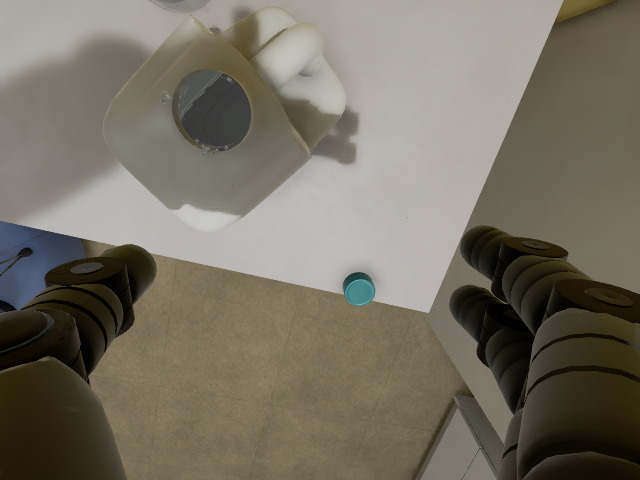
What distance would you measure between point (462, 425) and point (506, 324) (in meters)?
1.623

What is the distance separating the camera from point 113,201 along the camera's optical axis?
0.445 meters

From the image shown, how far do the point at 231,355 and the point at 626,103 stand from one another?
4.823ft

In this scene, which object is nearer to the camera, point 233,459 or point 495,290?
point 495,290

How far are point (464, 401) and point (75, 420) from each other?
1.805 m

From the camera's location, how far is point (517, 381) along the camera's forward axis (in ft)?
0.345

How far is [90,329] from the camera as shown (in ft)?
0.312

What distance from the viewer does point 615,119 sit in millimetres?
595

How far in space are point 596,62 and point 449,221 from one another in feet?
1.743

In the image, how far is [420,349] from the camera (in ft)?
4.849

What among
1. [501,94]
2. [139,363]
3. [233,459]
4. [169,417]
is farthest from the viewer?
[233,459]

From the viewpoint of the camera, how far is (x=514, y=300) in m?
0.109

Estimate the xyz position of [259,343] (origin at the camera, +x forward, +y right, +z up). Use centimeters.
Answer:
(142.6, -26.3, -44.9)

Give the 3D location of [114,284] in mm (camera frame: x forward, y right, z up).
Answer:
(116, -72, -16)

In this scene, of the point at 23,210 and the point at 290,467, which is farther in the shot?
the point at 290,467

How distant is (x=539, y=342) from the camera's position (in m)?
0.077

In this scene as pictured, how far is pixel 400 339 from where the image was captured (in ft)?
4.771

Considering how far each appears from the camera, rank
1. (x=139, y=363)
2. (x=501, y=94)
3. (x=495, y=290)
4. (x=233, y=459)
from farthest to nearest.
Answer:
1. (x=233, y=459)
2. (x=139, y=363)
3. (x=501, y=94)
4. (x=495, y=290)

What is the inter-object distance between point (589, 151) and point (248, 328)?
124.9 centimetres

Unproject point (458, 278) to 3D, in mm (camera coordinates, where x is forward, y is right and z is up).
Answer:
(965, 407, -113)

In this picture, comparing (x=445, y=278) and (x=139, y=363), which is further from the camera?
(x=139, y=363)

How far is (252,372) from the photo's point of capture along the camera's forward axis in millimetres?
1476

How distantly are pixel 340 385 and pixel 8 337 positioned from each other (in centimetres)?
160.1
